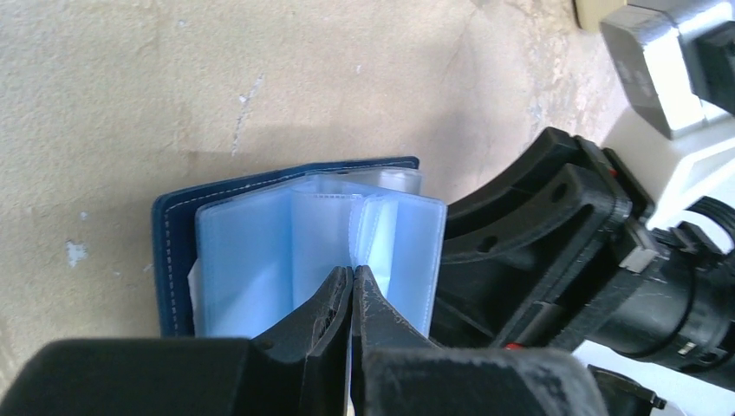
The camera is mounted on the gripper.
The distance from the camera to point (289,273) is 162 mm.
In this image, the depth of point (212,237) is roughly 130 mm.
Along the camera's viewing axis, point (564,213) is 126 mm out.
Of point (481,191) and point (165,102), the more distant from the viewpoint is point (481,191).
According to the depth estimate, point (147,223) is 133 mm from the camera.
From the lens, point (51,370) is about 31 mm away.
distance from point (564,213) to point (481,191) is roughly 59 mm
